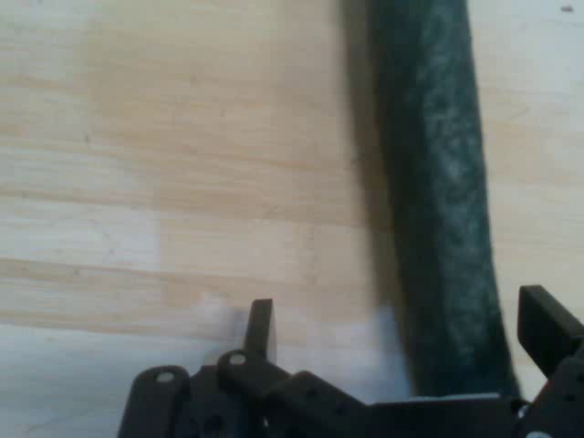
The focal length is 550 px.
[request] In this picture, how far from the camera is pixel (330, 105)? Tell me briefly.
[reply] 8.4 inches or so.
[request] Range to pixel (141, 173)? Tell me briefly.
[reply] Estimated at 8.1 inches.
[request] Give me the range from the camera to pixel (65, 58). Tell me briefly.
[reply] 8.2 inches from the camera.
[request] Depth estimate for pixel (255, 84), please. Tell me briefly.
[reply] 8.4 inches or so.
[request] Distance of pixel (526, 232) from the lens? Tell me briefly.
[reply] The camera is 8.4 inches from pixel (526, 232).
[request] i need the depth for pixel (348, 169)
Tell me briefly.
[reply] It's 8.3 inches away.
